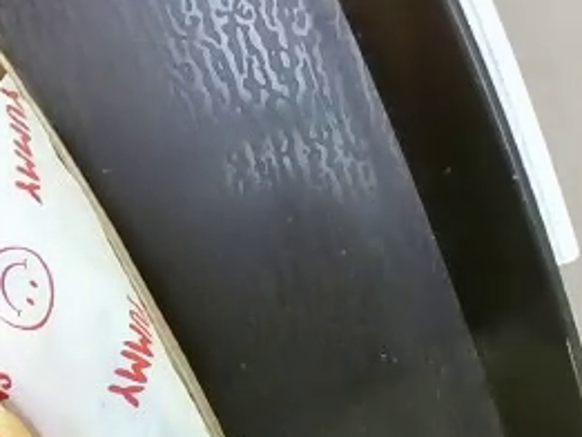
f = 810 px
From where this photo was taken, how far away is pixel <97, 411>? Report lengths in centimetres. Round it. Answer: 16
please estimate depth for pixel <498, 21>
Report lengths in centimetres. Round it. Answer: 39
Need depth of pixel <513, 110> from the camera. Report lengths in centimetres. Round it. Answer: 39
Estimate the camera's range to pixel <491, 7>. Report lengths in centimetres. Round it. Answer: 39
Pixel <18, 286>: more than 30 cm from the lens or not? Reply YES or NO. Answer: NO.
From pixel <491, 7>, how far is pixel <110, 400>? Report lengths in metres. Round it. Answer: 0.30
